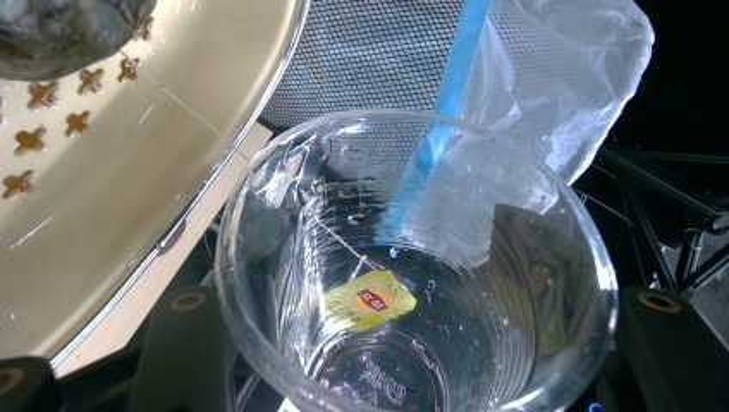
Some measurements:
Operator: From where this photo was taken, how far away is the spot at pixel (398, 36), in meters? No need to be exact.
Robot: 0.24 m
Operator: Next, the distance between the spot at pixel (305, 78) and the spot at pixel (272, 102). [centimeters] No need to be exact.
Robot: 6 cm
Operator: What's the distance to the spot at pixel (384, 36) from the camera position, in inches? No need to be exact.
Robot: 10 in
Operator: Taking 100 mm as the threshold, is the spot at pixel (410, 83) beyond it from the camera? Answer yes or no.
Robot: yes
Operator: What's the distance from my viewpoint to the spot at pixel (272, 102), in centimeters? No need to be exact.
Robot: 32 cm
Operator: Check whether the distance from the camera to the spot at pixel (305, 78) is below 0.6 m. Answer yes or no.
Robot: yes
